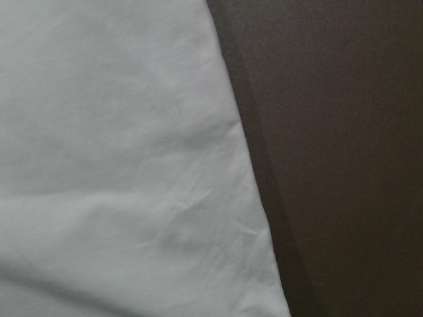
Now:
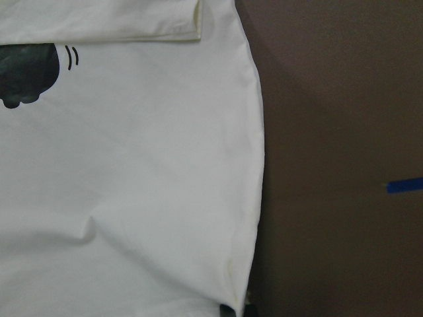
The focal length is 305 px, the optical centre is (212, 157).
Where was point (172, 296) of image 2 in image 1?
out of view
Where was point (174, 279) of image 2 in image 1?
out of view
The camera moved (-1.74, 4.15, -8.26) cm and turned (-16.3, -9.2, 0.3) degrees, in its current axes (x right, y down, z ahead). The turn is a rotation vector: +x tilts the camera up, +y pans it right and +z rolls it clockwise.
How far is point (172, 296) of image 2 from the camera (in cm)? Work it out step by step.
Match in image 1: out of view, so can't triangulate
Depth: about 24.4 cm
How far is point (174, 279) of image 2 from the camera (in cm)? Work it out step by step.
Match in image 1: out of view, so can't triangulate
Depth: about 24.0 cm
